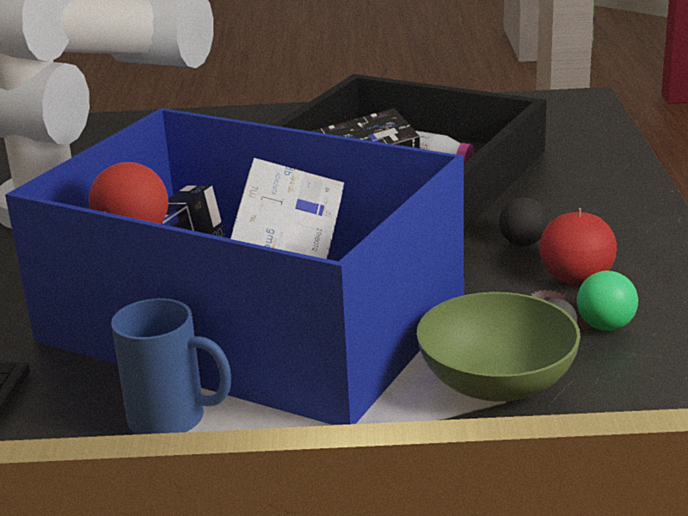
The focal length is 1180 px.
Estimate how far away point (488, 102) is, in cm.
162.8
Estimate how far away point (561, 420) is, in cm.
63.6
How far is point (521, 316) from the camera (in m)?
1.173
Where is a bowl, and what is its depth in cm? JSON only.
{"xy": [498, 344], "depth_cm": 117.3}
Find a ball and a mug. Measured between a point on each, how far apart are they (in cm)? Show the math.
Ball: at (607, 300), depth ≈ 117.1 cm
Mug: at (163, 366), depth ≈ 104.3 cm
Difference across the image ≈ 42.6 cm
Depth difference = 117.1 - 104.3 = 12.8 cm
Straight-line distance = √(difference across the image² + depth difference²) = √(42.6² + 12.8²) = 44.5 cm
